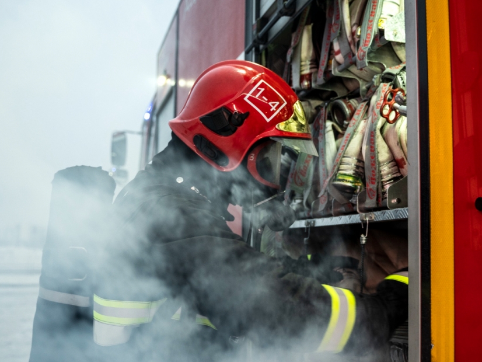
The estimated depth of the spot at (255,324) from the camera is 78.1 centimeters.
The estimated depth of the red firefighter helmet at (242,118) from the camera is 103.5 centimeters.
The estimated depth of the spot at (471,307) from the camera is 65.6 centimeters.
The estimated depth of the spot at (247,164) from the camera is 106.4 centimeters.
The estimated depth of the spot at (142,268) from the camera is 82.8 centimeters.
